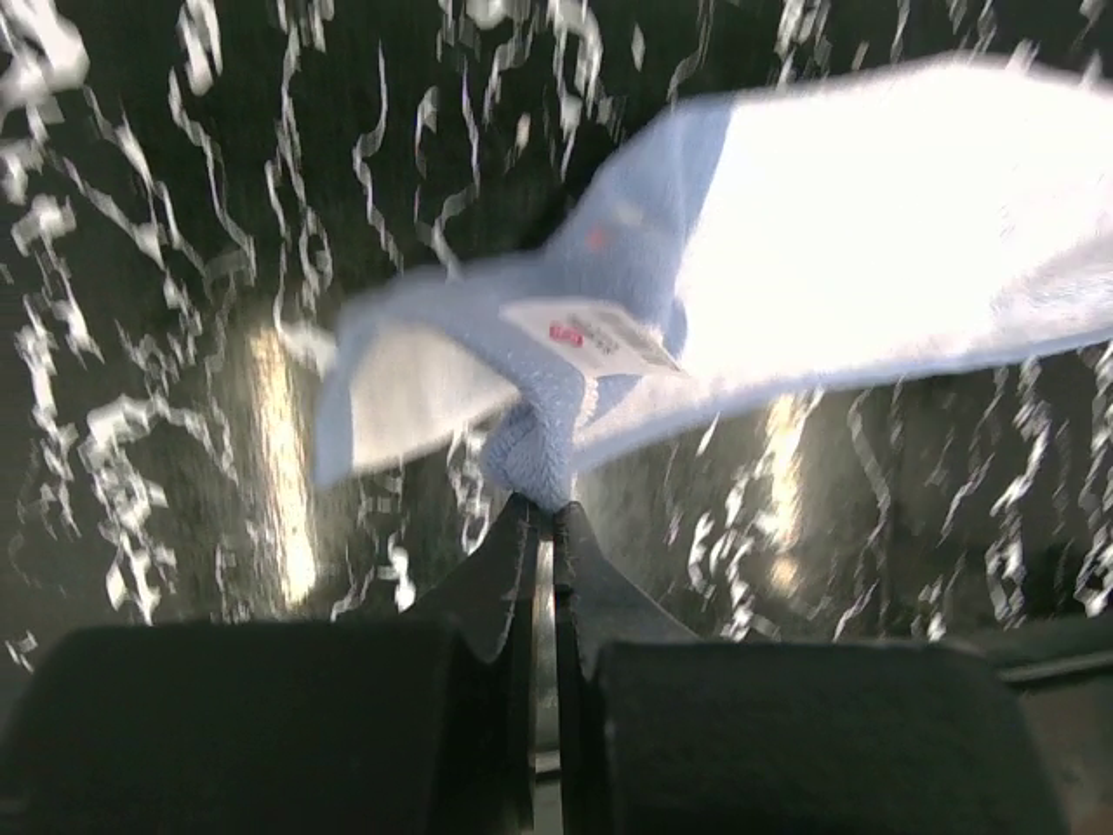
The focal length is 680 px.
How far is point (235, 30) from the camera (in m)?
0.25
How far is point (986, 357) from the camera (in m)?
0.33
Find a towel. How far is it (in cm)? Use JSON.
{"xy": [901, 221], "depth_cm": 29.4}
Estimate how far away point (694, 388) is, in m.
0.29
